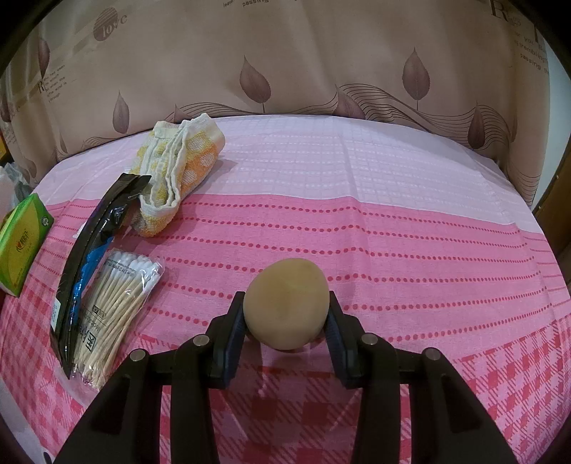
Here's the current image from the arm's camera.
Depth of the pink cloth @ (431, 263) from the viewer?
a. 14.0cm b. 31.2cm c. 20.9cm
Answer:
a.
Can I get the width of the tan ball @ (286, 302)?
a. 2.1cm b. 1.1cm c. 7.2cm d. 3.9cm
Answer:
d.
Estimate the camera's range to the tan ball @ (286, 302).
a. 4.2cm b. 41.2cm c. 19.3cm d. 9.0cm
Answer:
d.
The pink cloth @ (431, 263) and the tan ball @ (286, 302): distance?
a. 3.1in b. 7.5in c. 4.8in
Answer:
c.
